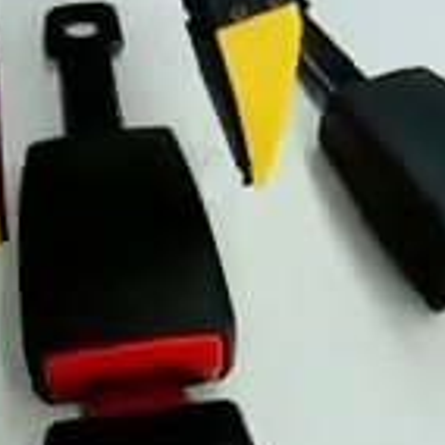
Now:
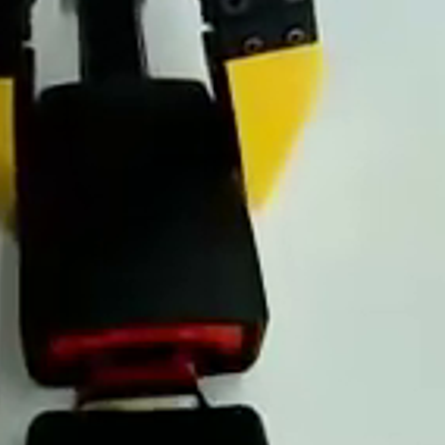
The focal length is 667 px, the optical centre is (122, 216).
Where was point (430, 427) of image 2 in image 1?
out of view
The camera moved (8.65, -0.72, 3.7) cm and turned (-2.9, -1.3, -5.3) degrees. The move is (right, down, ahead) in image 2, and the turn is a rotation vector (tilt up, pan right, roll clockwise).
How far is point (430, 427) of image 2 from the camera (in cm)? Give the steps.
Same point in image 1: out of view, so can't triangulate
Depth by eye ≈ 14.5 cm
